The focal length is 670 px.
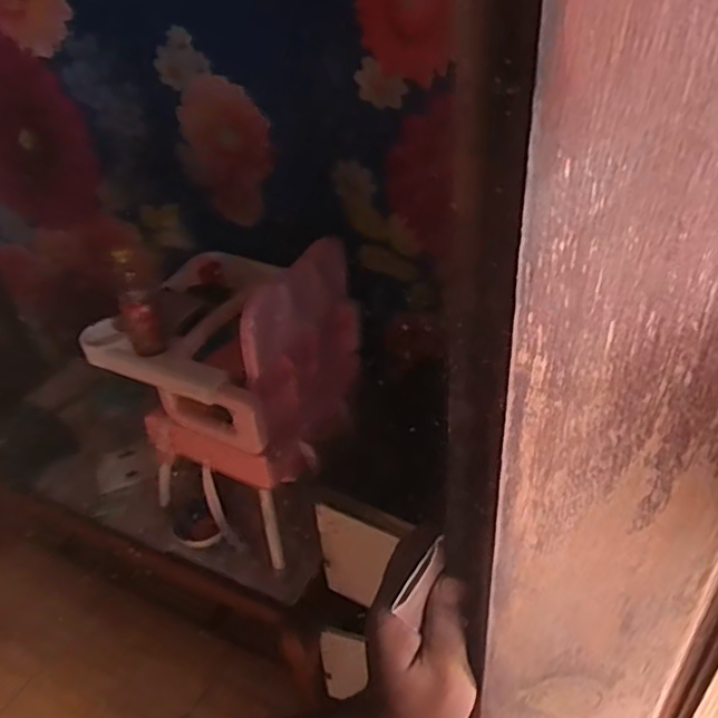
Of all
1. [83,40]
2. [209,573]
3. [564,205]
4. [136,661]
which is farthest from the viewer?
[136,661]

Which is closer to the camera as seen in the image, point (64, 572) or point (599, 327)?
point (599, 327)

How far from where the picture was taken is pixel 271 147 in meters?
1.234

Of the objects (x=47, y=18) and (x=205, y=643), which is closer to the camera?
(x=47, y=18)

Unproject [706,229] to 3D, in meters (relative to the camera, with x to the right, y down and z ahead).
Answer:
(0.105, -0.039, 0.204)

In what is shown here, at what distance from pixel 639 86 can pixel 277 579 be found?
3.942ft

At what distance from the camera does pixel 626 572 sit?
312mm

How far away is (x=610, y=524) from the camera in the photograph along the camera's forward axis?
29.0 cm

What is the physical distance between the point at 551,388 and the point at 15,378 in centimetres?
190.5

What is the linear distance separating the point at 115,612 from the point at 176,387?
2.636 feet

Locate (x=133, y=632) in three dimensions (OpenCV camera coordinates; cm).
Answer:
(-53.3, 64.6, 159.3)

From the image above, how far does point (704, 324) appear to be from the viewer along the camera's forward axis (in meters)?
0.225

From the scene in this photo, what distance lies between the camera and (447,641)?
0.377m

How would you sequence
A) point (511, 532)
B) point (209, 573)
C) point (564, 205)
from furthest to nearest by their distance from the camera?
point (209, 573) → point (511, 532) → point (564, 205)

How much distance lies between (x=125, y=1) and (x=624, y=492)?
3.908ft

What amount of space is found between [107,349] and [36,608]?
919mm

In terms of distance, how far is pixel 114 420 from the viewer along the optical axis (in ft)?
4.865

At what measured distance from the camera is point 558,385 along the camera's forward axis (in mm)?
245

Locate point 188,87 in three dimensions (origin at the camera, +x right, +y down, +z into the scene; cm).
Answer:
(-29.2, -46.6, 115.9)

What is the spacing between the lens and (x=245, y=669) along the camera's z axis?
1.388 m

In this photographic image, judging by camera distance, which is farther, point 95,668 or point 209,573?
point 95,668

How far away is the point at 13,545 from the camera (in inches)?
68.48

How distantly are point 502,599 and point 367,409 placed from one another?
1033mm
